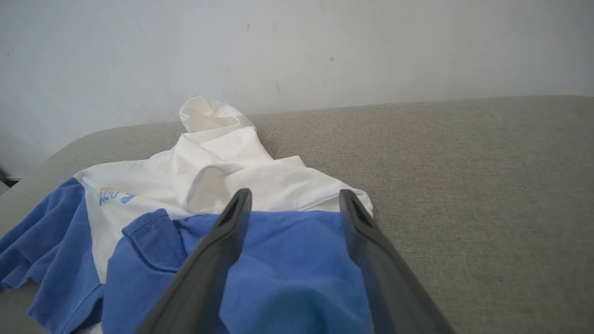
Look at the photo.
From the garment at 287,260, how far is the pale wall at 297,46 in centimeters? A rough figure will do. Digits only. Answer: 41
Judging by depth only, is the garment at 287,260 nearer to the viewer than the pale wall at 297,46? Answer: Yes.
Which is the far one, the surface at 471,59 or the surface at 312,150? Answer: surface at 471,59
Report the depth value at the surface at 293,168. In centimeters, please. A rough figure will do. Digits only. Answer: 22
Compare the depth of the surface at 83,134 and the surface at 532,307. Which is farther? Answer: surface at 83,134
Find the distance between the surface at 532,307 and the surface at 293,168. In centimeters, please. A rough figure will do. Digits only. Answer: 19
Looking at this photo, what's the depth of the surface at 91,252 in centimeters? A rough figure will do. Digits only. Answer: 22
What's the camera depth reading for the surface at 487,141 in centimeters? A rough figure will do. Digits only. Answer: 24
